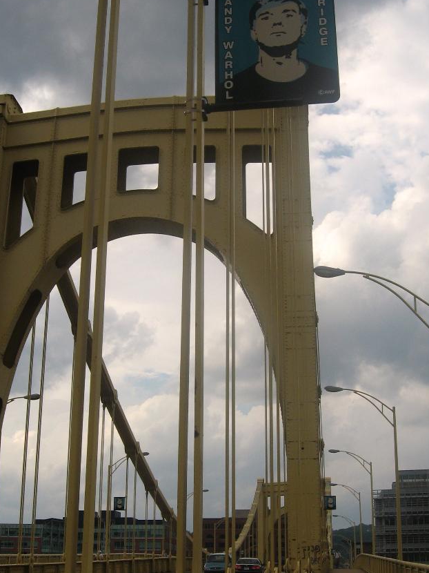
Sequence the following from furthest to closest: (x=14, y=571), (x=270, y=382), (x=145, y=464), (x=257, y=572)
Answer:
1. (x=145, y=464)
2. (x=257, y=572)
3. (x=14, y=571)
4. (x=270, y=382)

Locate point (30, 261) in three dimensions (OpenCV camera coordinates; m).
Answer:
(-7.41, -0.98, 32.61)

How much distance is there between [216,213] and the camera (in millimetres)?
32221

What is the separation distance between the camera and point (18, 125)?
1376 inches

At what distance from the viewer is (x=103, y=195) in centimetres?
465

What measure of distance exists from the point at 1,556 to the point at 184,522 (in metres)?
35.0

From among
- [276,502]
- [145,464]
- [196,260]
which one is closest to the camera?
[196,260]

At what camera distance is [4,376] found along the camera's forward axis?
105 feet

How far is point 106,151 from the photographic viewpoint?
15.5 feet

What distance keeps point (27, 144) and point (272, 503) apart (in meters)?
27.1

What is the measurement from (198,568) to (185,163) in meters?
2.57

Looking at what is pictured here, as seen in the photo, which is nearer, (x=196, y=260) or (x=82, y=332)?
(x=82, y=332)

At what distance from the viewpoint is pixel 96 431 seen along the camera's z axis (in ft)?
14.0

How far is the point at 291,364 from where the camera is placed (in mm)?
29983

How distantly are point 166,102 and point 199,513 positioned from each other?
30098 mm

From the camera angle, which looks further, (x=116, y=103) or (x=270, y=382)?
(x=116, y=103)

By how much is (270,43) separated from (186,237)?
4065 mm

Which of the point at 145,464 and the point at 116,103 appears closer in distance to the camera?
the point at 116,103

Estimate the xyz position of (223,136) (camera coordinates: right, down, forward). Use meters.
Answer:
(0.36, -5.83, 31.75)

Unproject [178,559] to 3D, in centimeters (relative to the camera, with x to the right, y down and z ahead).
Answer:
(-19, 150, 439)

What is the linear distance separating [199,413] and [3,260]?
96.7ft

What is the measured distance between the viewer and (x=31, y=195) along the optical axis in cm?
3705

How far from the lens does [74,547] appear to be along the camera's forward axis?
4089 millimetres
